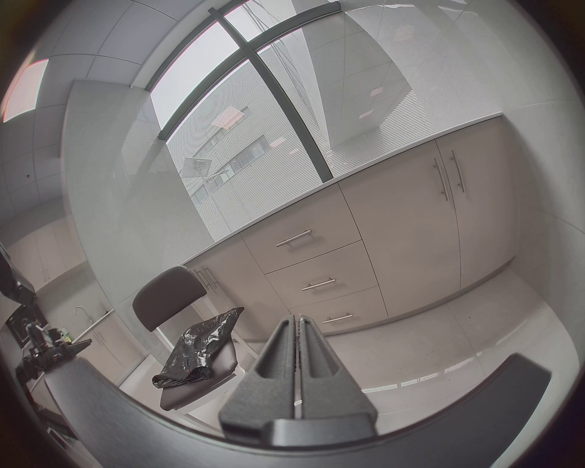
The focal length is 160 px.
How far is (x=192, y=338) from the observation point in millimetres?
601

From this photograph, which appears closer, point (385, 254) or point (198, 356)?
point (198, 356)

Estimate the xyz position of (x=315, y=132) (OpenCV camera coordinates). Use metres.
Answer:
(0.133, -0.599, 0.837)

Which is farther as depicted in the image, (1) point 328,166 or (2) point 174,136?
(2) point 174,136

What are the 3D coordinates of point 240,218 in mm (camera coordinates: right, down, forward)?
(-416, -123, 1227)

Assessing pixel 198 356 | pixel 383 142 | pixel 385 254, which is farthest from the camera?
pixel 383 142

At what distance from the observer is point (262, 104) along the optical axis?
32.89 inches

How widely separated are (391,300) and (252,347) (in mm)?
1017

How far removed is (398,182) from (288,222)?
1.320ft

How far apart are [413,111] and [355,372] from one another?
4.979 ft

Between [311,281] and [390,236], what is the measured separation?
358mm

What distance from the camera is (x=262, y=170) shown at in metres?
1.02

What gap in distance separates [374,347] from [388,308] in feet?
0.75

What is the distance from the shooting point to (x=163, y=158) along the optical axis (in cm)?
116.0

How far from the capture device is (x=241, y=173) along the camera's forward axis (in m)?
1.08

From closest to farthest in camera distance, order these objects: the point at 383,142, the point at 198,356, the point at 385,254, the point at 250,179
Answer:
the point at 198,356
the point at 385,254
the point at 383,142
the point at 250,179

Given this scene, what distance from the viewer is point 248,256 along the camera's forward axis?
0.69 m

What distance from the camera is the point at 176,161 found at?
3.999 feet

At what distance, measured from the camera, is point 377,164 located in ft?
1.42

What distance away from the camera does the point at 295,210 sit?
1.834 feet

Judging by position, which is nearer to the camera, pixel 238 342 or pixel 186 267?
pixel 186 267

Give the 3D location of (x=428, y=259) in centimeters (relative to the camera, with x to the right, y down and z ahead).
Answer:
(51.8, 10.0, 48.4)

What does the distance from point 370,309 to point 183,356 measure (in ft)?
2.77
